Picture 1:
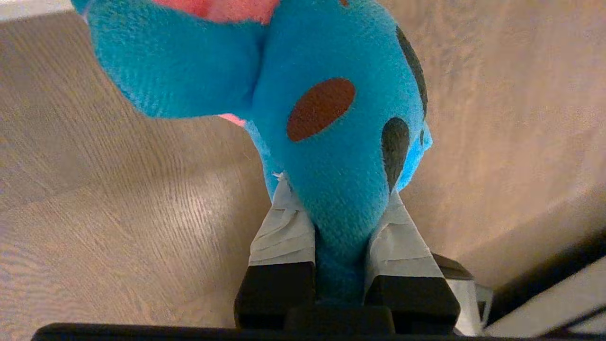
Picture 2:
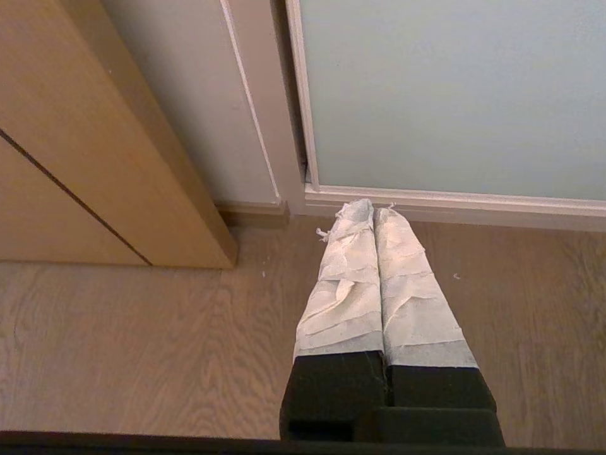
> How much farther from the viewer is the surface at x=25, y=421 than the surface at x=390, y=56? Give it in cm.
19.2
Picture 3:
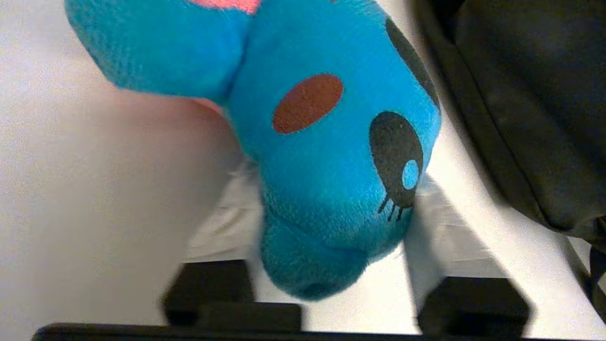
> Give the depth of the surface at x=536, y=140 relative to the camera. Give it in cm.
24.4
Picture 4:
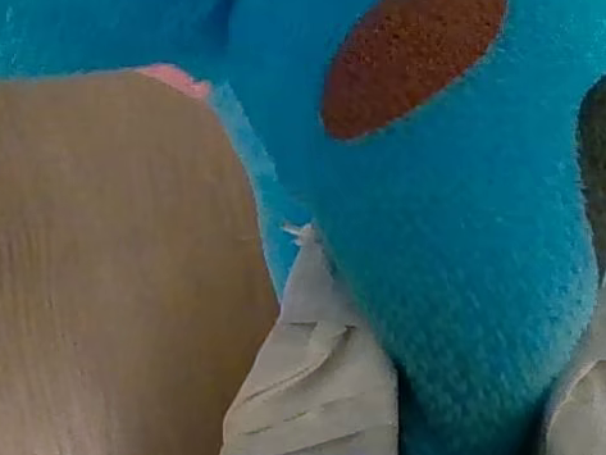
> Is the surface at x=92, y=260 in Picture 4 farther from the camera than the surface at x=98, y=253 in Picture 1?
Yep
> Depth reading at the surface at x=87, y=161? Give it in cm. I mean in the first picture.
43.5
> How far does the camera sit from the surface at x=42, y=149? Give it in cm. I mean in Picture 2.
46.3
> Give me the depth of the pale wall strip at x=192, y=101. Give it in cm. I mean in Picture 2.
53.3
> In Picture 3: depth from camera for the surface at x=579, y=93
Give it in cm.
24.4
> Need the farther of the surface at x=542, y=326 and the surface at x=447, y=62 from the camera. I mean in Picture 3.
surface at x=447, y=62
